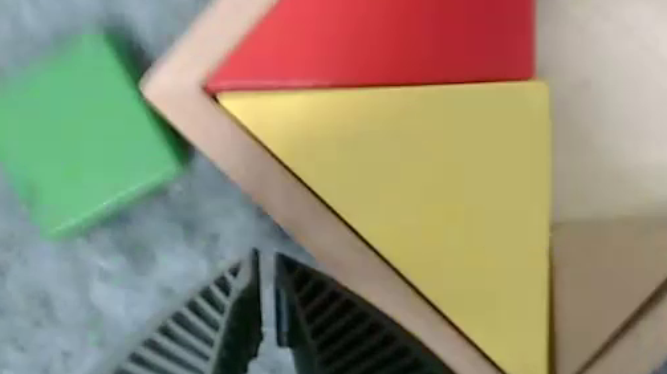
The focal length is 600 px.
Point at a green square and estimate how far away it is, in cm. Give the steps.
Position in the image: (73, 130)
Endpoints: (42, 58), (126, 204)
Size in the image = sqrt((126 - 42)^2 + (204 - 58)^2) = 168 px
Real size: about 3.6 cm
Distance = focal length * real size / size in the image = 600 * 3.6 / 168 = 12.9 cm
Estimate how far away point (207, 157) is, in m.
0.14
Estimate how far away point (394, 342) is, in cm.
9.8
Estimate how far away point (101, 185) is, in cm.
13.1
